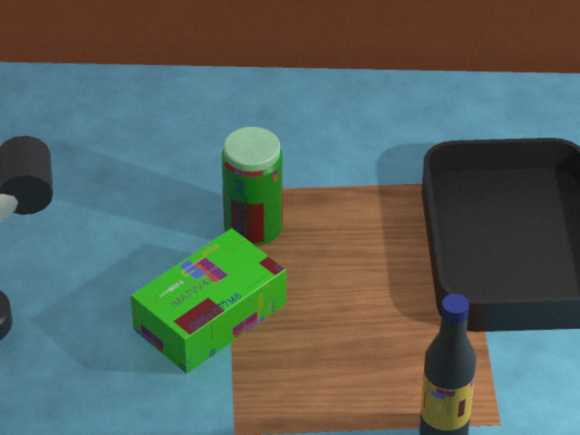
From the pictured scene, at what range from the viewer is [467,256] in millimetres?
2459

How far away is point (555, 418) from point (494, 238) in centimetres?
31.0

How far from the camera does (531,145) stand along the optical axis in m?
2.550

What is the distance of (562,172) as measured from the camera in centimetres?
257.5

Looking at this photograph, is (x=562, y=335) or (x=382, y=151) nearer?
(x=562, y=335)

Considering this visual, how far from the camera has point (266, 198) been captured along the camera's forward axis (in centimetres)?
241.4

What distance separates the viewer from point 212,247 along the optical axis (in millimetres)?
2383

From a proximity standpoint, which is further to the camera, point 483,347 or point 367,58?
point 367,58

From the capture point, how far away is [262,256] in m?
2.373

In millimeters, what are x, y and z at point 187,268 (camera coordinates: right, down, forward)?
(-131, 65, 2357)

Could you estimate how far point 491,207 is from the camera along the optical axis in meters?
2.527

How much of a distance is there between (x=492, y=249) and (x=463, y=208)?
0.278ft

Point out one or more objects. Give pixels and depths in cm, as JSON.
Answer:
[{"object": "jar", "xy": [253, 185], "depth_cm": 238.9}]

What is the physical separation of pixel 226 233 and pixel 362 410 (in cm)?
30.5

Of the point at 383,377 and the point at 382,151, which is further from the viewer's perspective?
the point at 382,151

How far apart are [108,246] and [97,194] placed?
102 millimetres

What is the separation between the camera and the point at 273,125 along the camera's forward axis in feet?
8.697

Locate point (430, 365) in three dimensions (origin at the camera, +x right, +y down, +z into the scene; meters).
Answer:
(0.163, 0.172, 2.142)
